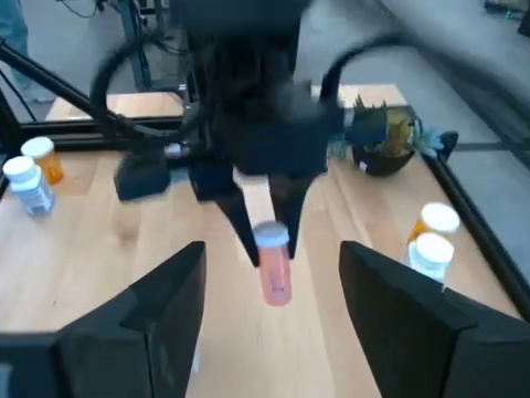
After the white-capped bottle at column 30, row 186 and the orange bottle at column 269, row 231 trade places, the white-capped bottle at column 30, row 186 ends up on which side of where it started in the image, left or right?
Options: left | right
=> right
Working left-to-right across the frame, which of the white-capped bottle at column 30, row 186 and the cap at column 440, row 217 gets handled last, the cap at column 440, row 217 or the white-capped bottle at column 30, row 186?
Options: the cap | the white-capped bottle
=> the cap
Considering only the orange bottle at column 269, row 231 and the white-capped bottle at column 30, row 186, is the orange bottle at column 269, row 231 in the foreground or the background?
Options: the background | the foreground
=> the foreground
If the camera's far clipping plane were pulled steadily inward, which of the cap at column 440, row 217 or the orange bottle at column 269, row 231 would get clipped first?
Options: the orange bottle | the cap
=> the cap
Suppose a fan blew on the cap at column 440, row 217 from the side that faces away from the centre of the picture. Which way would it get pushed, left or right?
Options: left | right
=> left
